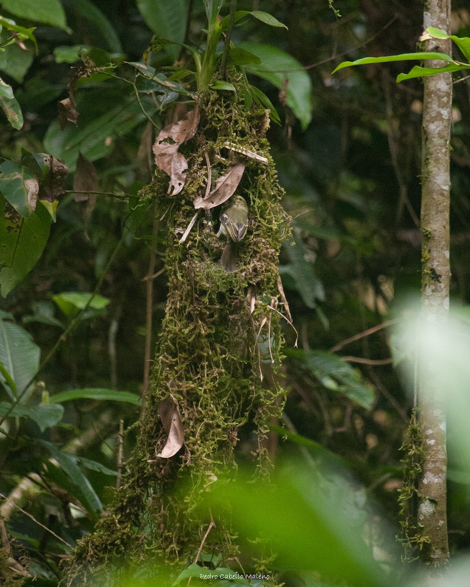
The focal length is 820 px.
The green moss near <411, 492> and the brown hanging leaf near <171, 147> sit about 0.589 meters from each other.
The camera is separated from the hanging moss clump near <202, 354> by 1.057 meters.
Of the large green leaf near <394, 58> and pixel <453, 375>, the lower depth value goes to the large green leaf near <394, 58>.
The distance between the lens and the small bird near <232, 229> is 1.066 meters.
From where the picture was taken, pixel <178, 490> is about 1.041 meters away.
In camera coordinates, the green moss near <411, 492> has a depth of 1.168 meters.
